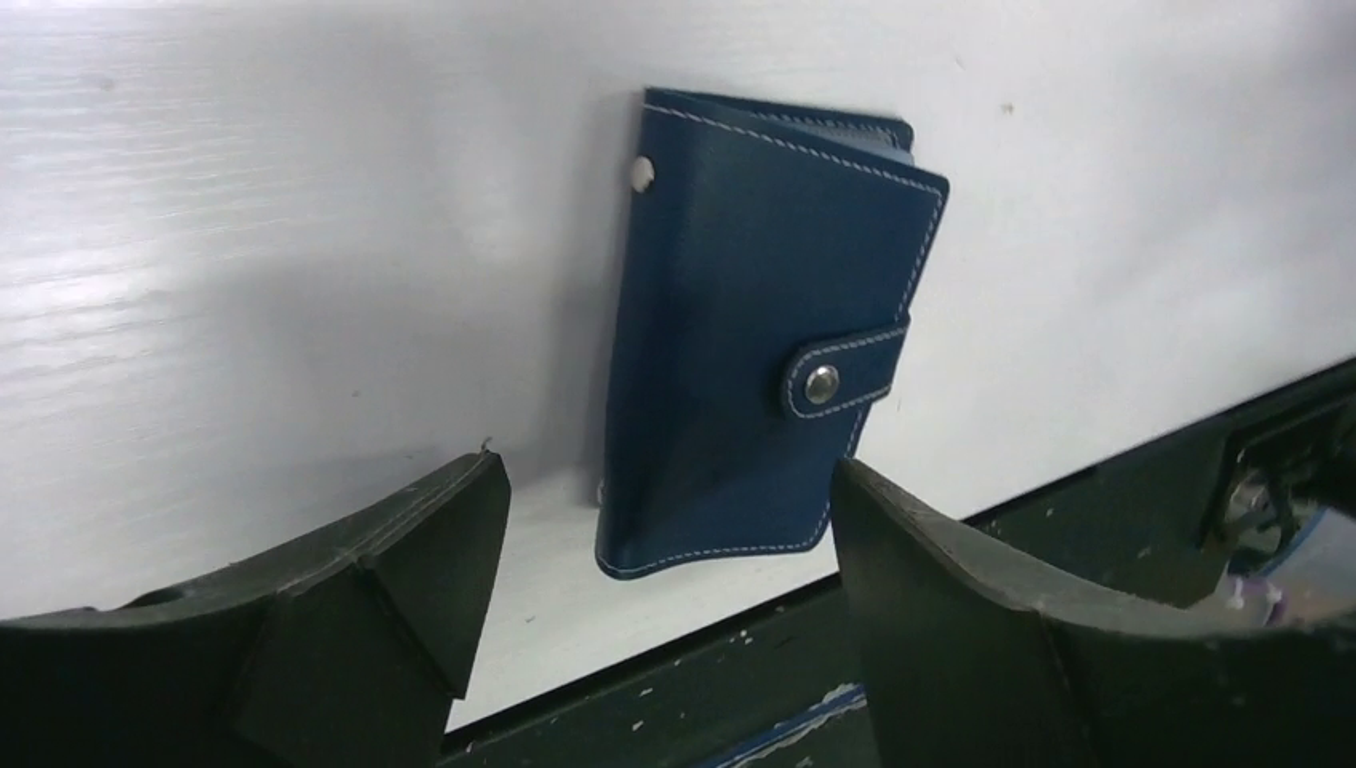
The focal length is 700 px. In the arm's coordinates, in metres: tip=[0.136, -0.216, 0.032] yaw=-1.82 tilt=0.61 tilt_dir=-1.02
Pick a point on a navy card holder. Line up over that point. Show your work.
Navy card holder: at (789, 207)
Going straight down, the gripper lands at: (654, 455)
Offset right in the image ~ 0.031 m
Offset up in the image ~ 0.052 m
Image right, in the arm's axes = (cos(yaw), sin(yaw)) = (cos(-1.82), sin(-1.82)) = (-0.247, -0.969)
Image up, in the arm's axes = (-sin(yaw), cos(yaw)) = (0.969, -0.247)
Move = offset right * image right + offset up * image up = 0.031 * (-0.247, -0.969) + 0.052 * (0.969, -0.247) = (0.043, -0.043) m
New position = tip + move = (0.136, -0.216) + (0.043, -0.043) = (0.179, -0.259) m
Distance to move = sqrt(0.043**2 + (-0.043)**2) = 0.061 m
Lined up to begin with (within 0.02 m)? 0.061 >= 0.02, so no
